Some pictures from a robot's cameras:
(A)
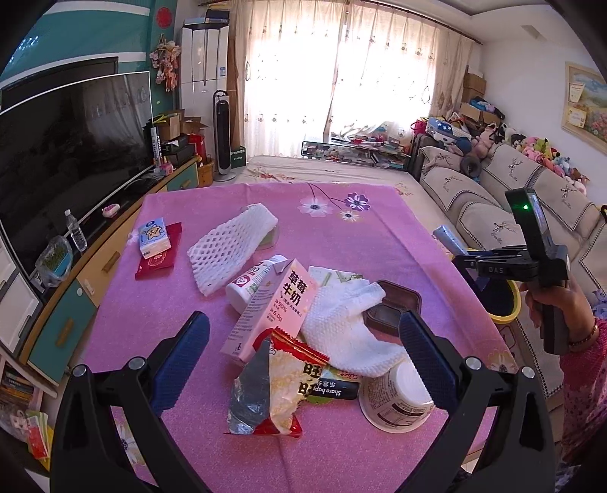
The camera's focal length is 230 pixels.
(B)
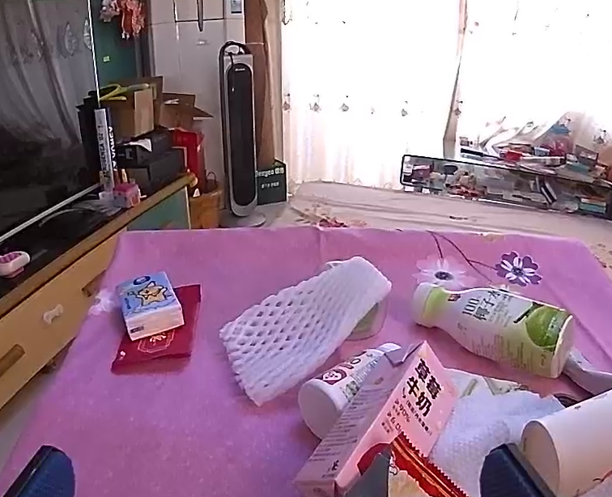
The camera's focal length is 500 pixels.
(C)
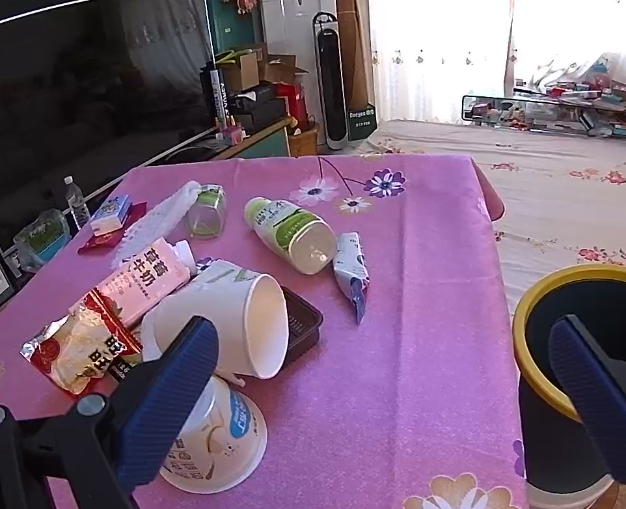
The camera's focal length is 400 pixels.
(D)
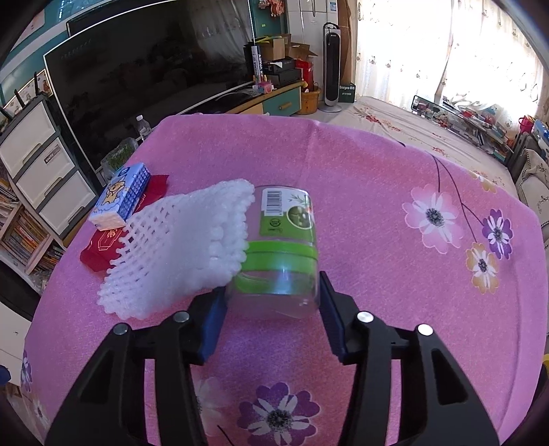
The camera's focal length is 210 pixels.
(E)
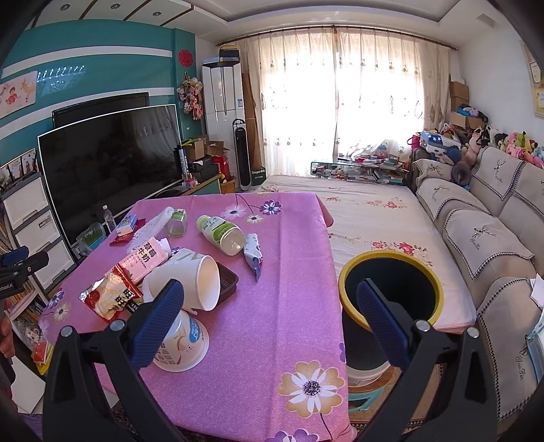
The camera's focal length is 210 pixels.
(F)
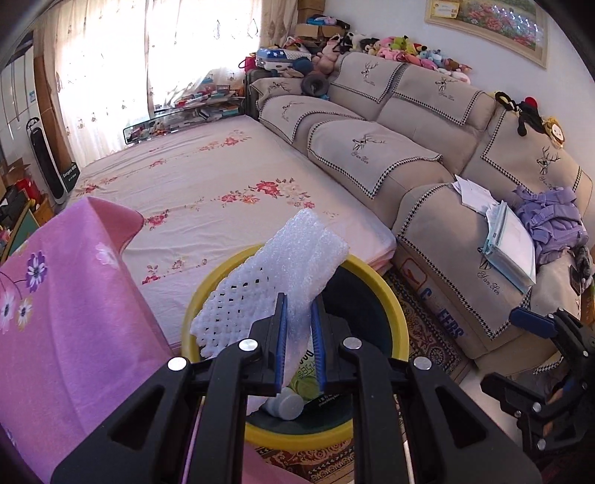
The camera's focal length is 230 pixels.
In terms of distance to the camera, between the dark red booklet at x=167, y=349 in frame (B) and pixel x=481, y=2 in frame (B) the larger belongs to pixel x=481, y=2 in frame (B).
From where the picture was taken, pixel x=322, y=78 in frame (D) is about 1.695 meters away.
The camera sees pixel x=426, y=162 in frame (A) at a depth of 2.019 meters.
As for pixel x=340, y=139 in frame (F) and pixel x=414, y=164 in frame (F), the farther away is pixel x=340, y=139 in frame (F).
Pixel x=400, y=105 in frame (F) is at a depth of 1.218 meters.
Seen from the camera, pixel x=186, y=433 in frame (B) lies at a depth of 0.328 meters.
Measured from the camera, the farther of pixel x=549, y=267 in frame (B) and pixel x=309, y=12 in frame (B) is pixel x=309, y=12 in frame (B).
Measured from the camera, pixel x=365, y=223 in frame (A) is 0.453 meters away.
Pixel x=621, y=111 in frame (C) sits 1.810 meters from the camera.
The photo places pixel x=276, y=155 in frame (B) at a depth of 2.954 meters.
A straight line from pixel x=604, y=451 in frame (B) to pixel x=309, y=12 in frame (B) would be 2.938 meters long.
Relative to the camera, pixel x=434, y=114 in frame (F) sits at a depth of 1.039 meters.
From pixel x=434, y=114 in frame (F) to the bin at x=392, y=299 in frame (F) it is 1.394 meters.
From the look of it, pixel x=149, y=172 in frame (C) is 0.690 meters from the camera.
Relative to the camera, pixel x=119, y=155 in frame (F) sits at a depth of 1.470 meters.
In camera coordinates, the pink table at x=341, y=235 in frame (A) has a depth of 0.415 meters.
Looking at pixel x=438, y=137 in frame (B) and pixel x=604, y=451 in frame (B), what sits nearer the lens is pixel x=604, y=451 in frame (B).
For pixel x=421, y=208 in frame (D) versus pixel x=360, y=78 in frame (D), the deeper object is pixel x=360, y=78 in frame (D).
